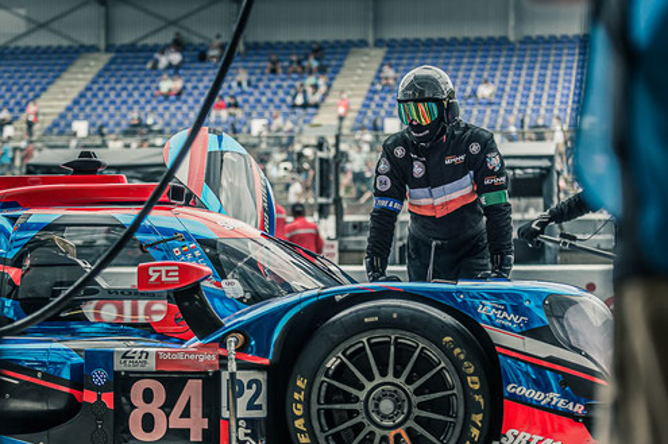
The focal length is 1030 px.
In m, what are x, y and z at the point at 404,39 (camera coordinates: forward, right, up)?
(33.34, 2.27, 5.89)

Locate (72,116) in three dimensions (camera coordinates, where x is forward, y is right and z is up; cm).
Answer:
(3039, -780, 314)

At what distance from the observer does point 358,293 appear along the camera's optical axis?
170 inches

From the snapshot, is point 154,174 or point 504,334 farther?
point 154,174

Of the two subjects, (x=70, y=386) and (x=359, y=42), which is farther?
(x=359, y=42)

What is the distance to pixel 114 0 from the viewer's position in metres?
35.4

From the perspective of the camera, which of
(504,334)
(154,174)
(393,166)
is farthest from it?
(154,174)

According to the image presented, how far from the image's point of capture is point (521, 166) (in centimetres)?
1298

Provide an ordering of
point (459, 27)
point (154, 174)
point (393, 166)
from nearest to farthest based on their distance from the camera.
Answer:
point (393, 166), point (154, 174), point (459, 27)

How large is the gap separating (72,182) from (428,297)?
2.30 meters

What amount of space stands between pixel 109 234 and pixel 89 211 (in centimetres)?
17

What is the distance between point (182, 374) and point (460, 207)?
7.87 ft

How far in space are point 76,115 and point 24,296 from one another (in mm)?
26620

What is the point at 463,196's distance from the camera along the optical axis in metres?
6.07

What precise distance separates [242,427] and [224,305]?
1.98 ft

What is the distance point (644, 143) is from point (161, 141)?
14447mm

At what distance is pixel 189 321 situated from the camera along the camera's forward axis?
4345mm

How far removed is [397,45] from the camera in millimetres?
33018

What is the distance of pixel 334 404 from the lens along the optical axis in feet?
13.6

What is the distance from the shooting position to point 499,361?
4.10m

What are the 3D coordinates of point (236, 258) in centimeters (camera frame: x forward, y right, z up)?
(480, -46, -17)

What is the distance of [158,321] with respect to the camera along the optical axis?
15.4 ft

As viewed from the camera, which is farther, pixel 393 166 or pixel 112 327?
pixel 393 166
